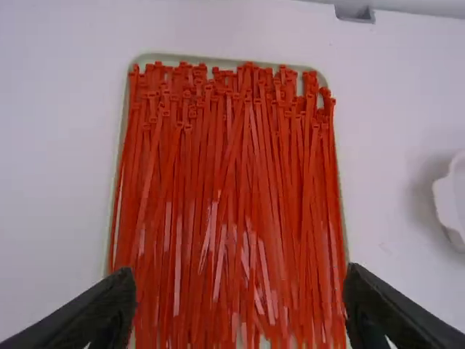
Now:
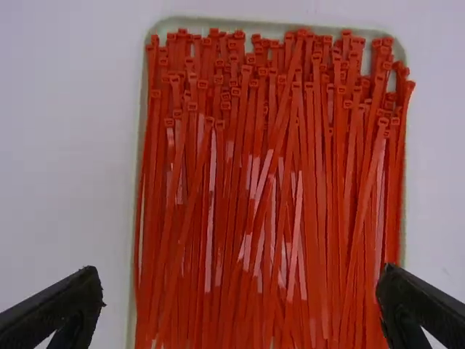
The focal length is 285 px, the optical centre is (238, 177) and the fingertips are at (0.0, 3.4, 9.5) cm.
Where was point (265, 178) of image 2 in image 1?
[226, 168]
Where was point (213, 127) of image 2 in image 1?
[183, 130]
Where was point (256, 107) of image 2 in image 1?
[217, 115]
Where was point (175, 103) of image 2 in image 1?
[151, 112]
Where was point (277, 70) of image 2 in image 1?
[232, 90]
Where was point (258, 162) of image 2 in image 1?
[219, 156]
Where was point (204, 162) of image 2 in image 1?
[175, 156]
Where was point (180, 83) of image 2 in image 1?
[156, 98]
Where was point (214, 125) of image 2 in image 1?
[183, 128]
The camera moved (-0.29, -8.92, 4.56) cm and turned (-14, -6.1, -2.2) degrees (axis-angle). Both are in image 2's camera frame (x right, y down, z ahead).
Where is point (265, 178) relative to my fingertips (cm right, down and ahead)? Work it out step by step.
In image 1: (226, 168)
Lens distortion: small
Corrected for the turn = (226, 168) rotated by (14, 6.1, 2.2) degrees = (258, 96)
Disparity in y = 96 − 178 = -82 px
Pixels from centre = 96 − 177 = -81 px
Depth = (focal length × move down − pixels from centre × move ahead) / disparity = (285 × (-8.92) − (-81) × 4.56) / (-82) = (-2542.2 − (-369.36)) / (-82) = -2172.84 / (-82) = 26.5 cm
Right of the camera = (x − centre x) × depth / focal length = (265 − 238) × 26.5 / 285 = 2.5 cm
Down from the camera = (y − centre y) × depth / focal length = (178 − 177) × 26.5 / 285 = 0.1 cm
From the fingertips = (right, down, depth) − fingertips = (2.5, 0.1, 26.5) − (0.0, 3.4, 9.5) = (2.5, -3.3, 17.0) cm
Would the fingertips close on that exact spot? no
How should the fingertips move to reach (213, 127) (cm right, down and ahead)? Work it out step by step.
In image 1: (183, 130)
Lens distortion: small
Corrected for the turn = (183, 130) rotated by (14, 6.1, 2.2) degrees = (215, 53)
Disparity in y = 53 − 127 = -74 px
Pixels from centre = 53 − 177 = -124 px
Depth = (focal length × move down − pixels from centre × move ahead) / disparity = (285 × (-8.92) − (-124) × 4.56) / (-74) = (-2542.2 − (-565.44)) / (-74) = -1976.76 / (-74) = 26.7 cm
Right of the camera = (x − centre x) × depth / focal length = (213 − 238) × 26.7 / 285 = -2.3 cm
Down from the camera = (y − centre y) × depth / focal length = (127 − 177) × 26.7 / 285 = -4.7 cm
From the fingertips = (right, down, depth) − fingertips = (-2.3, -4.7, 26.7) − (0.0, 3.4, 9.5) = (-2.3, -8.1, 17.2) cm
Would the fingertips close on that exact spot? no
